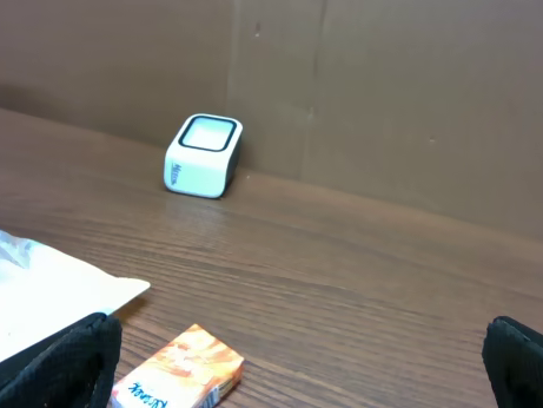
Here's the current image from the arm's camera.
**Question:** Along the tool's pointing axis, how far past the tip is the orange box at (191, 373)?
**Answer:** 11.2 cm

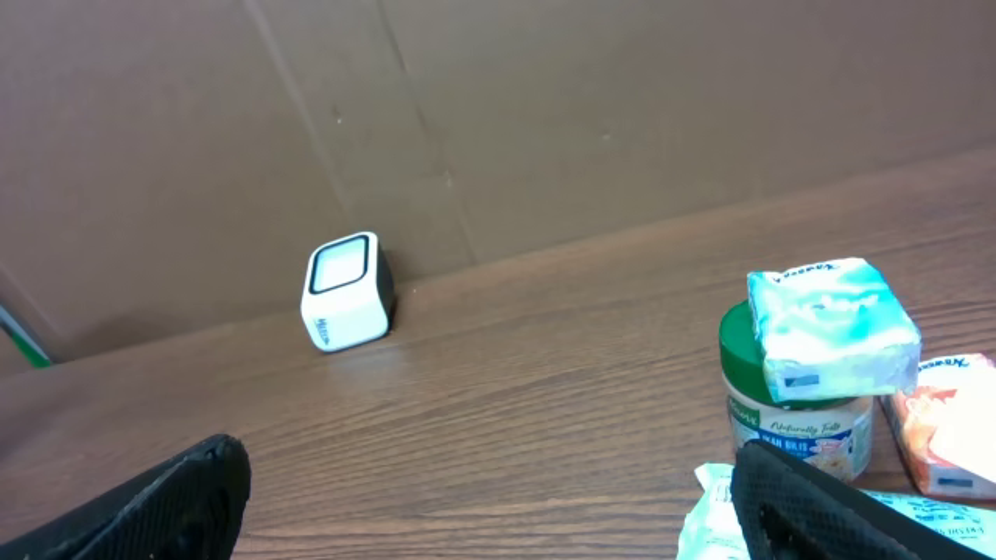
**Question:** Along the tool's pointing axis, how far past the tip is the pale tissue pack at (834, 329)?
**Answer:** 10.2 cm

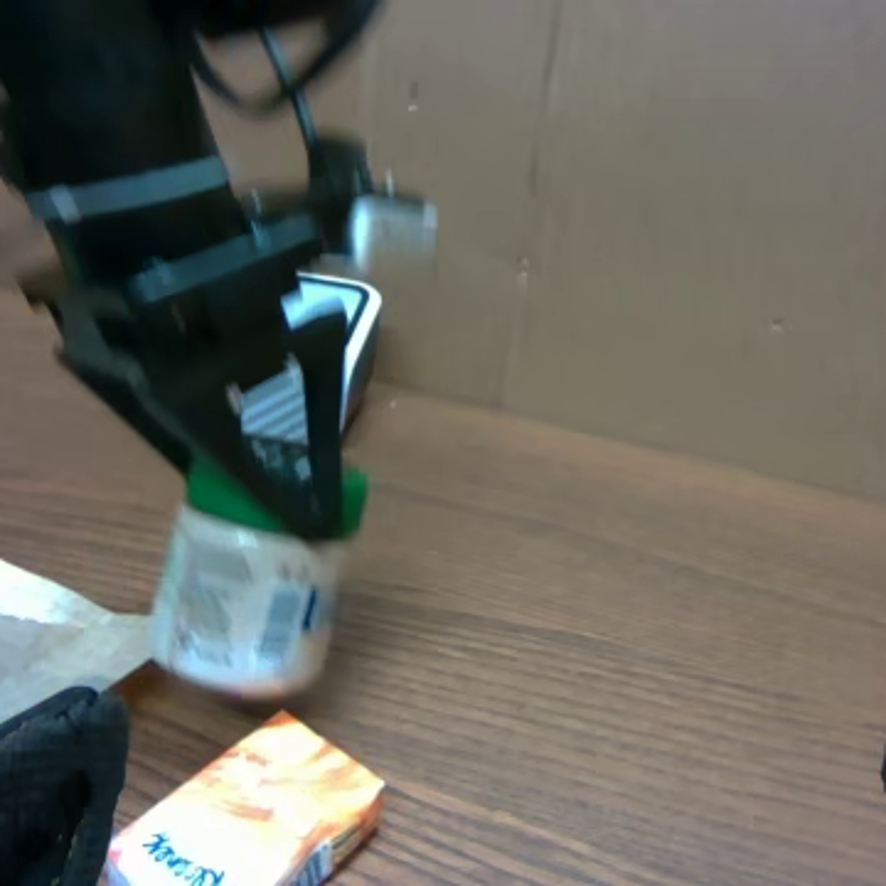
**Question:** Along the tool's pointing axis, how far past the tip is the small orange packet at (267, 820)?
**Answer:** 10.8 cm

